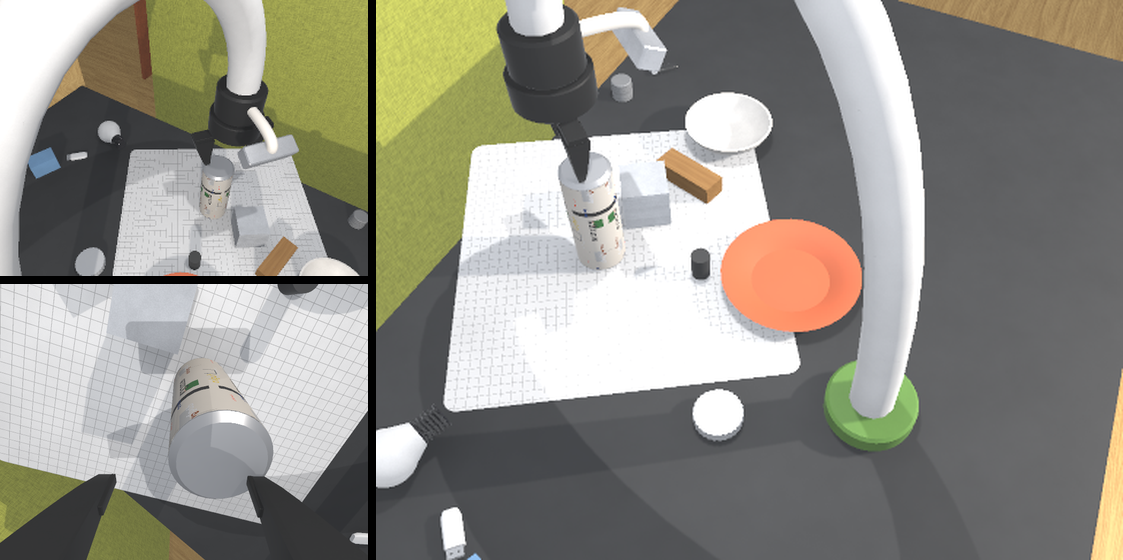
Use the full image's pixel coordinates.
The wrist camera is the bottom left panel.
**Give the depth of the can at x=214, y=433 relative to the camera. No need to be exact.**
Maybe 0.11 m.

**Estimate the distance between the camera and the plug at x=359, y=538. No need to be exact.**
The depth is 0.33 m.

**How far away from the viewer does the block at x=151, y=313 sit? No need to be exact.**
Roughly 0.16 m.

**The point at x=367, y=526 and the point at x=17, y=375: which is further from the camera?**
I'd go with the point at x=367, y=526.

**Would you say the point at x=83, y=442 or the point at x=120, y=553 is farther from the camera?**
The point at x=120, y=553.

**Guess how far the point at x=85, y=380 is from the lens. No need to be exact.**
I'd estimate 0.24 m.

